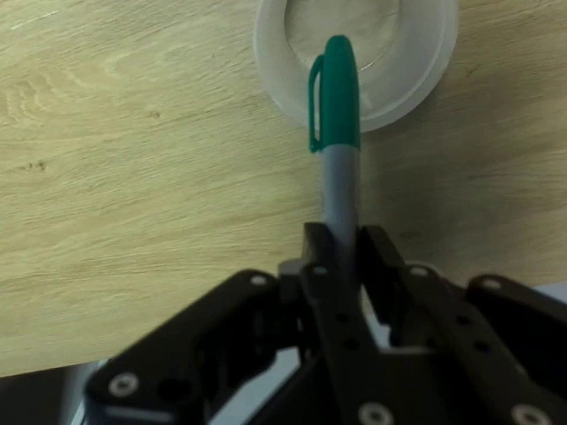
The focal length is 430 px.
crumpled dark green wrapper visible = 0.
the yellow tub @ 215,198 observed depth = No yellow tub in view.
